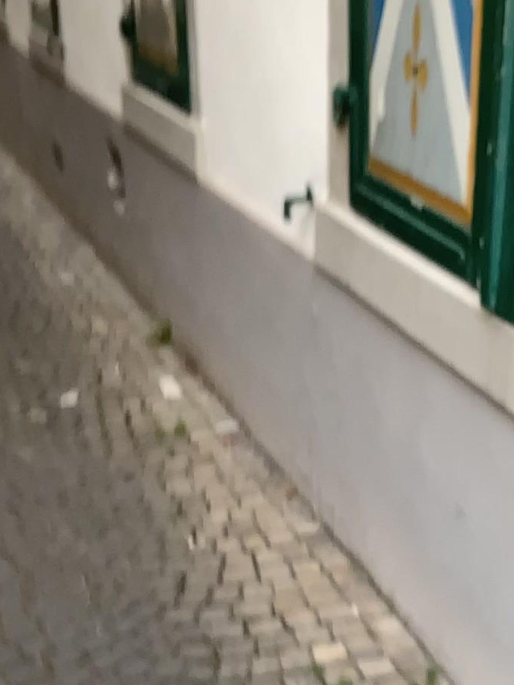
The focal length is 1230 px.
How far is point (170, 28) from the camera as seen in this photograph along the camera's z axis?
170 inches

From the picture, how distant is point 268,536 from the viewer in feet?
10.5

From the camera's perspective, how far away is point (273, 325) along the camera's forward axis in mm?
3498

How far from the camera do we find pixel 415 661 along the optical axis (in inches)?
101

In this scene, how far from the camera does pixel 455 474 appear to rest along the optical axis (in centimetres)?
237

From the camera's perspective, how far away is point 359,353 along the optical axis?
285 cm

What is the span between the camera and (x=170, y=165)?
449 centimetres

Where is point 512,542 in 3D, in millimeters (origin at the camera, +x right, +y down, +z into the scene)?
(454, 353, 2147)

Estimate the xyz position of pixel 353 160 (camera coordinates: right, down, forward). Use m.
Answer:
(0.21, -0.40, 2.74)

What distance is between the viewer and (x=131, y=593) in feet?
9.75

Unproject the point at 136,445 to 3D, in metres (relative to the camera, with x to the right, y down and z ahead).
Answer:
(-0.38, 0.32, 3.89)

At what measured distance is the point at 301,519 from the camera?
10.7 ft
